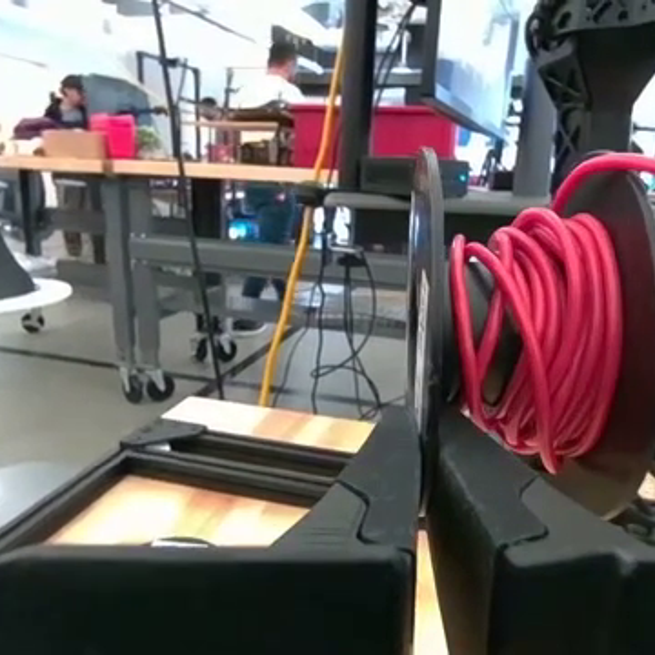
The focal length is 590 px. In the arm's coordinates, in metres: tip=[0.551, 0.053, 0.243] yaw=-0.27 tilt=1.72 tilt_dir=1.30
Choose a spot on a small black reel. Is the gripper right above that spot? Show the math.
Small black reel: pixel (601, 479)
Spot straight below the gripper: (412, 436)
Error right in the picture ≈ 0.037 m
Error up in the picture ≈ 0.002 m
Picture right, in the arm's axes = (cos(yaw), sin(yaw)) = (cos(-0.27), sin(-0.27)) = (0.964, -0.267)
Picture up, in the arm's axes = (-sin(yaw), cos(yaw)) = (0.267, 0.964)
Move = error right · picture right + error up · picture up = 0.037 · (0.964, -0.267) + 0.002 · (0.267, 0.964) = (0.036, -0.008) m
Goal = tip + move = (0.551, 0.053) + (0.036, -0.008) = (0.587, 0.045) m
Distance to move = √(0.036² + (-0.008)²) = 0.037 m
Lined up (within 0.02 m)? 0.037 ≥ 0.02, so no
